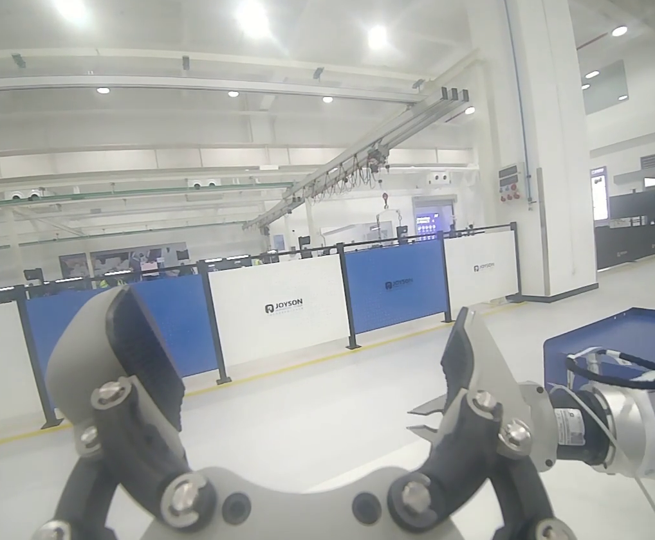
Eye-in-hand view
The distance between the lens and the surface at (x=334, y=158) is eighteen feet.
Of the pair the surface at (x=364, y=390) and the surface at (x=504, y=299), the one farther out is the surface at (x=504, y=299).
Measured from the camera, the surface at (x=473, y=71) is fifteen feet away.
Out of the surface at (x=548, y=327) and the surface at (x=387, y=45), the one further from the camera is the surface at (x=387, y=45).
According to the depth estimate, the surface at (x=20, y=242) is fourteen feet from the camera.
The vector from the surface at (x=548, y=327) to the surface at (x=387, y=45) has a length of fifteen feet.
